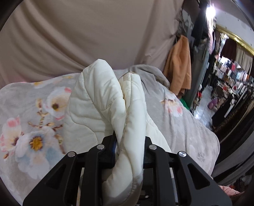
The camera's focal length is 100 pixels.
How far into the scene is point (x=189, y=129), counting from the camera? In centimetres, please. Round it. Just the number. 46
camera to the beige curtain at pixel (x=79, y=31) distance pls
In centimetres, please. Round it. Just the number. 35
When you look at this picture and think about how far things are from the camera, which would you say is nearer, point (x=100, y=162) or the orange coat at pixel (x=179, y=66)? point (x=100, y=162)
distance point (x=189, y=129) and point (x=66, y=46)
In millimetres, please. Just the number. 798
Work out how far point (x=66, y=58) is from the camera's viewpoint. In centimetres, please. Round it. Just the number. 42
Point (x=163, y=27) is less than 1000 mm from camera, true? yep
